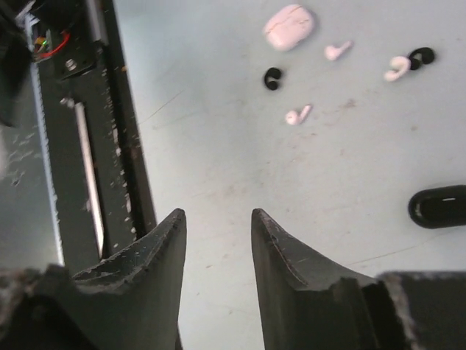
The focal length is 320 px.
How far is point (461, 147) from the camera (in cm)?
32.5
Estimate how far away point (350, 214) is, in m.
0.349
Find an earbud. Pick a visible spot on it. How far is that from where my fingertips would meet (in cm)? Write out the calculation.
Where the fingertips would meet: pixel (217, 215), depth: about 14.9 cm
Earbud: pixel (295, 118), depth: about 36.6 cm
Ahead = object depth - fingertip depth = 36.6 - 14.9 = 21.7 cm
Right of the fingertips: about 8.9 cm
Down from the fingertips: about -8.6 cm
Straight-line distance = sqrt(ahead^2 + right^2 + down^2) = sqrt(21.7^2 + 8.9^2 + (-8.6)^2) = 25.0 cm
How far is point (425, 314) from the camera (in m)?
0.032
